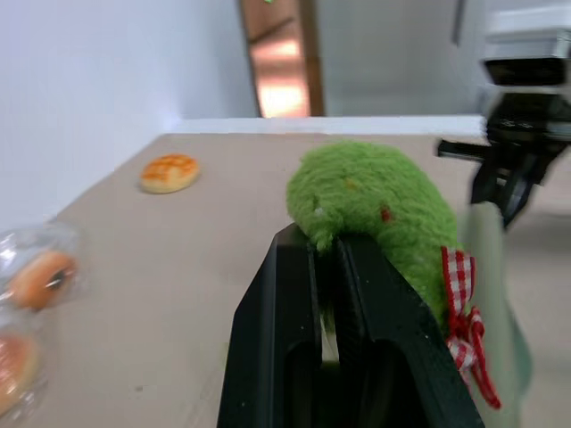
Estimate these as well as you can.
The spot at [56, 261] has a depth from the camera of 41.0 cm.
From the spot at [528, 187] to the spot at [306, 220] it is 21.5 cm.
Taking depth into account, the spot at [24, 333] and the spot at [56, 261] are 9.8 cm apart.
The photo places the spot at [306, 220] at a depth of 8.4 cm.
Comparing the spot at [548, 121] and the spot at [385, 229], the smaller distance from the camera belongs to the spot at [385, 229].
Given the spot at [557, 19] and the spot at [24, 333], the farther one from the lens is the spot at [24, 333].
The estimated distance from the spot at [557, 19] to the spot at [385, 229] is 21.6 cm.
